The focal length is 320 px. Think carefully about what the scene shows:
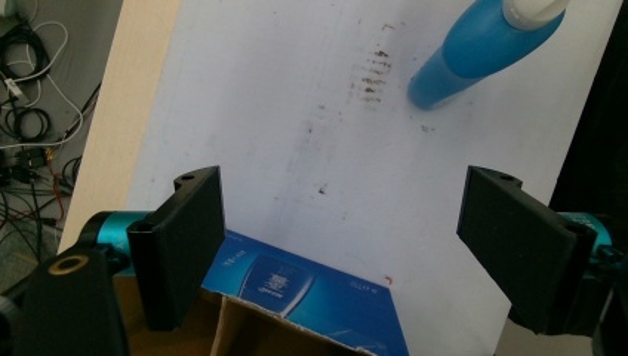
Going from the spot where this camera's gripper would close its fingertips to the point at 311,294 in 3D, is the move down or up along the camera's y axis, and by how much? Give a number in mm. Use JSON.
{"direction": "down", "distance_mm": 102}

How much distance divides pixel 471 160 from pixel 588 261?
0.34 m

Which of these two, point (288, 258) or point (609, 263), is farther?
point (288, 258)

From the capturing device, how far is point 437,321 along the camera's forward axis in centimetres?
39.1

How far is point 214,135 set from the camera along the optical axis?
1.348 ft

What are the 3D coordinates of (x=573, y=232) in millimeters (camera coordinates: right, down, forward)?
(54, 11, 66)

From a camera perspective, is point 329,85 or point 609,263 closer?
point 609,263

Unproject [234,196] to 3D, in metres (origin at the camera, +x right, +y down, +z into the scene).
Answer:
(-0.102, 0.024, 0.411)

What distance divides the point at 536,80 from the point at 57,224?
4.935ft

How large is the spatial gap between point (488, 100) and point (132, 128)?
0.46 meters

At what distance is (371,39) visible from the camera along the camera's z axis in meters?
0.39

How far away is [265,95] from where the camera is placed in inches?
15.84

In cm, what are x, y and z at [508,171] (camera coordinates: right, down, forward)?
(22.9, -0.8, 37.6)

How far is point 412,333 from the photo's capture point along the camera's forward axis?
0.40m

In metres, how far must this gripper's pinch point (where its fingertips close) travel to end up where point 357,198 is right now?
0.28

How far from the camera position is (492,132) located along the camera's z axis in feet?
1.24

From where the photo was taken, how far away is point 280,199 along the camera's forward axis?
15.94 inches

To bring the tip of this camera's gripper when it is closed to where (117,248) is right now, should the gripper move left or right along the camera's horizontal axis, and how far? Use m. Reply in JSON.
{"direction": "left", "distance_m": 0.055}

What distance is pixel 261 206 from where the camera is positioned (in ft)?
1.34

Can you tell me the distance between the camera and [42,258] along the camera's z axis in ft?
3.96

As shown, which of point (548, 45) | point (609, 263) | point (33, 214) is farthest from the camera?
point (33, 214)

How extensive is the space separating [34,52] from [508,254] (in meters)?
1.62

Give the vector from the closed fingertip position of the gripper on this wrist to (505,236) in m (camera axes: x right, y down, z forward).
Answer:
(0.041, 0.008, -0.029)

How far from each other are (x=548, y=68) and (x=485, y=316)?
0.30 m

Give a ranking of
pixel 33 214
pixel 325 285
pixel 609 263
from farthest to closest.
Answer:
pixel 33 214
pixel 325 285
pixel 609 263

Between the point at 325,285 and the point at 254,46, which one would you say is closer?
the point at 325,285

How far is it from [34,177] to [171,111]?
1.16 metres
